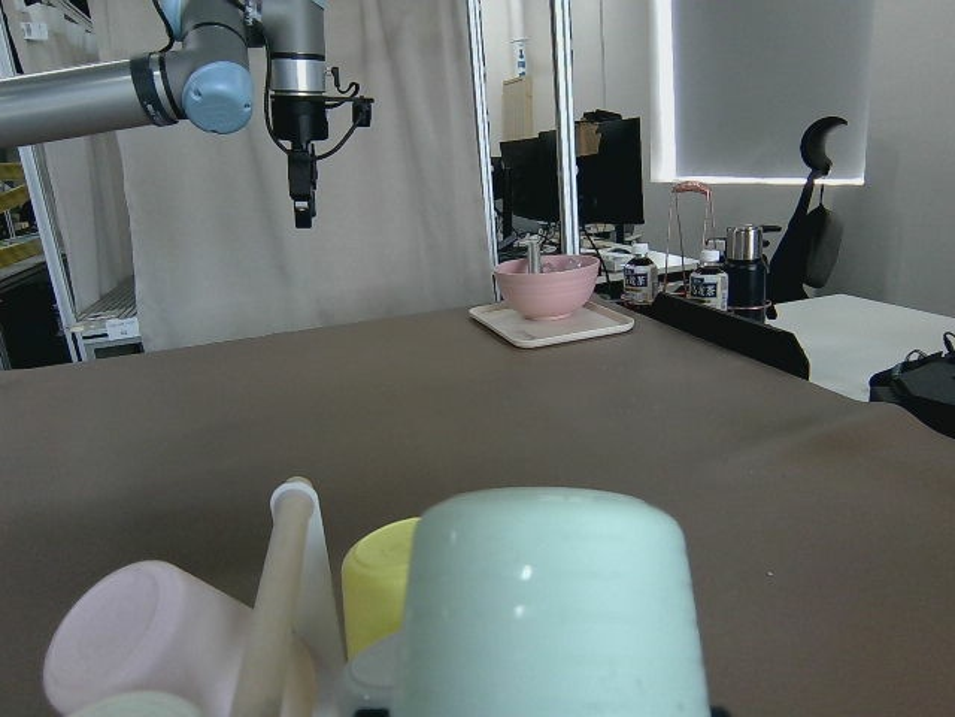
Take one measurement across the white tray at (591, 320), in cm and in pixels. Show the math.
Actual size: about 26.1 cm
Opposite edges: (484, 324), (633, 324)
Apparent size = 633 - 484 = 149 px
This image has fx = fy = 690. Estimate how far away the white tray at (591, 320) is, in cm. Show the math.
Depth = focal length * actual size / apparent size = 690 * 26.1 / 149 = 120.9 cm
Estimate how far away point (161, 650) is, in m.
0.239
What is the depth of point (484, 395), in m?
0.918
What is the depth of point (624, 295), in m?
1.335
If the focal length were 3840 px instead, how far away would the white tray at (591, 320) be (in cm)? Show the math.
Depth = focal length * actual size / apparent size = 3840 * 26.1 / 149 = 672.6 cm
